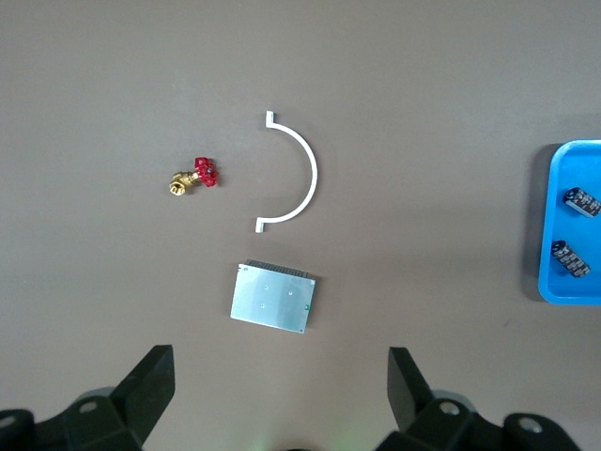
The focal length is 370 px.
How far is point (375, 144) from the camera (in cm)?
59.6
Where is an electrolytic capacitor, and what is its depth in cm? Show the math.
Pixel: (562, 251)
Edge pixels: (553, 242), (583, 274)
Apparent size = √((583 - 553)² + (274 - 242)²) = 44 px
Physical size ≈ 6.6 cm
Distance = focal length × physical size / apparent size = 370 × 6.6 / 44 = 55.5 cm
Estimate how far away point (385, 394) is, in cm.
66.5
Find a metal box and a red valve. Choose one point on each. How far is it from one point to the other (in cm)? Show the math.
Metal box: pixel (272, 293), depth ≈ 61.2 cm
Red valve: pixel (208, 173), depth ≈ 58.3 cm
Offset across the image ≈ 22.2 cm
Depth offset = 61.2 - 58.3 = 2.9 cm
Distance = √(offset across the image² + depth offset²) = √(22.2² + 2.9²) = 22.4 cm
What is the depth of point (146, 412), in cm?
12.5
